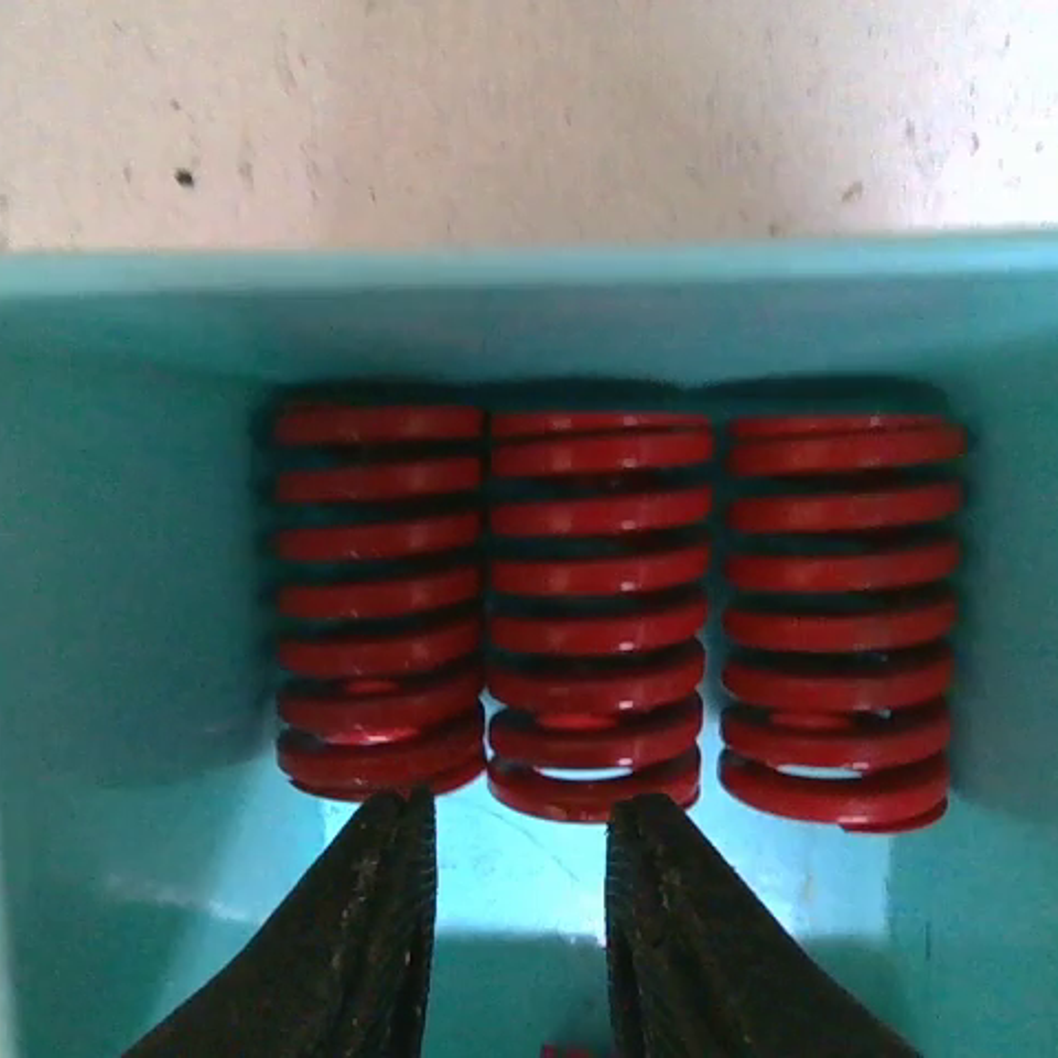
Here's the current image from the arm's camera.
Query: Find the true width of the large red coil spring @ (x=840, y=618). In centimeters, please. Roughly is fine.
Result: 3 cm, roughly.
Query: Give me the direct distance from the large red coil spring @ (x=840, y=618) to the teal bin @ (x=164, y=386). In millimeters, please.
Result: approx 89 mm
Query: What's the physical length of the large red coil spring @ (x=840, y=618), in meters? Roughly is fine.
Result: close to 0.05 m
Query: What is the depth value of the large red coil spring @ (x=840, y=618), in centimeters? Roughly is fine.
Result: Looks like 11 cm.
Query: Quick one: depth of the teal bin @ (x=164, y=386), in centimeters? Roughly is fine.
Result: I'd say 10 cm.
